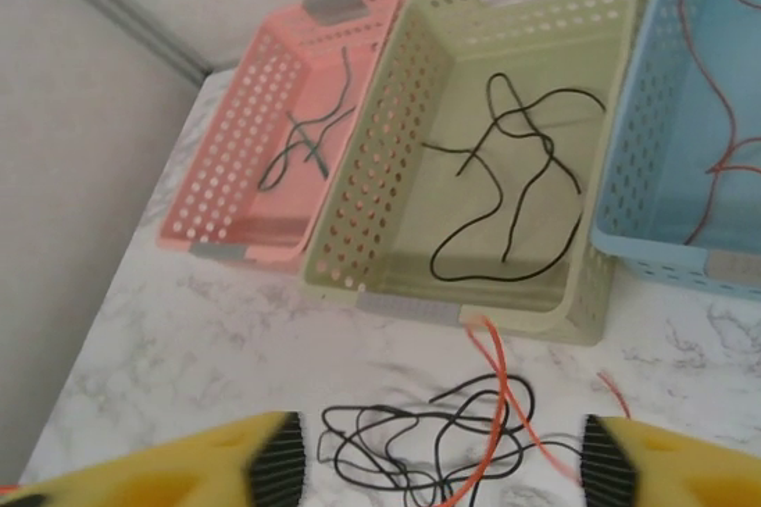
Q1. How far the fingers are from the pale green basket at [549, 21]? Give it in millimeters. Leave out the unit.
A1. 437

